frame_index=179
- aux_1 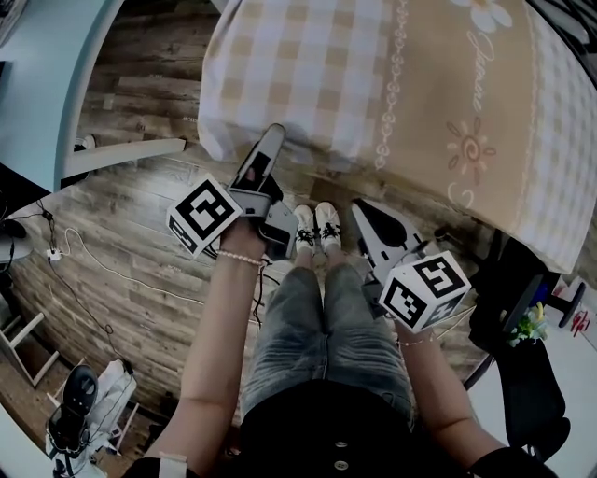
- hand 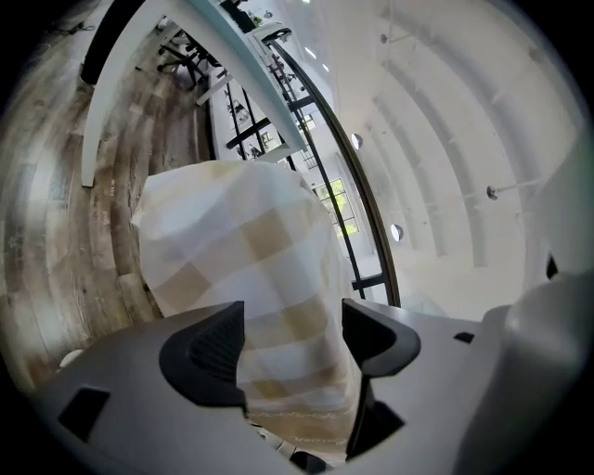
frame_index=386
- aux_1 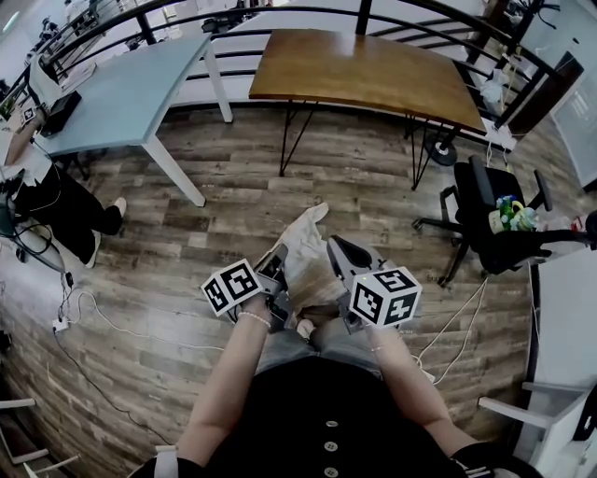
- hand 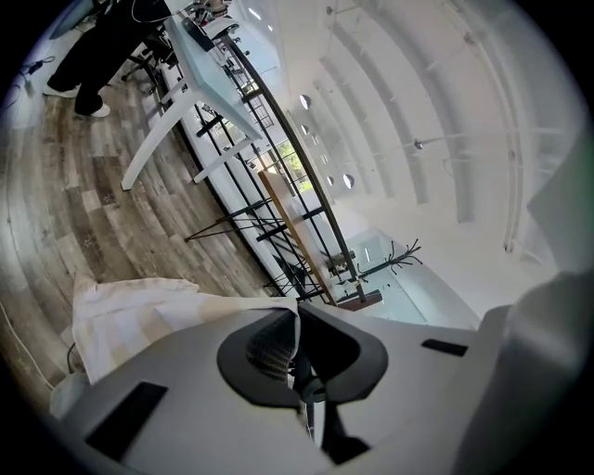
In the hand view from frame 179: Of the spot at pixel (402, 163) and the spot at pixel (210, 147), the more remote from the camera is the spot at pixel (402, 163).
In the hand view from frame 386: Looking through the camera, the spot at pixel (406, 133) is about 2.378 meters away.
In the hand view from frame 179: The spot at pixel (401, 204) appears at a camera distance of 4.351 meters.
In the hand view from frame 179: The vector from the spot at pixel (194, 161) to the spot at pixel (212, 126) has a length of 0.464 meters.
